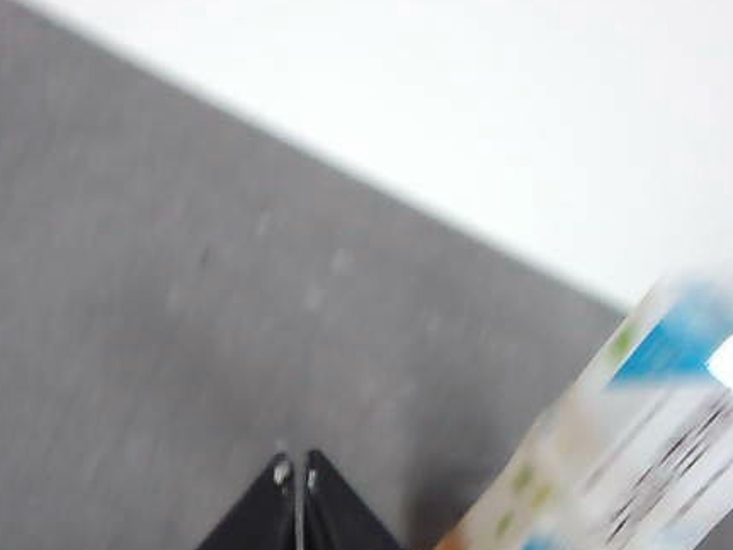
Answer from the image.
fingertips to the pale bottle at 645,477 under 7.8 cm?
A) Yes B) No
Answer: B) No
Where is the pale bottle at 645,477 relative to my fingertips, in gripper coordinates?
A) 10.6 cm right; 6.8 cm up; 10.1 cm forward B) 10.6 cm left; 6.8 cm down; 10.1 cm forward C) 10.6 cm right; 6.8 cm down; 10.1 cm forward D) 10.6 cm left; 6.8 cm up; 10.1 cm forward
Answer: C) 10.6 cm right; 6.8 cm down; 10.1 cm forward
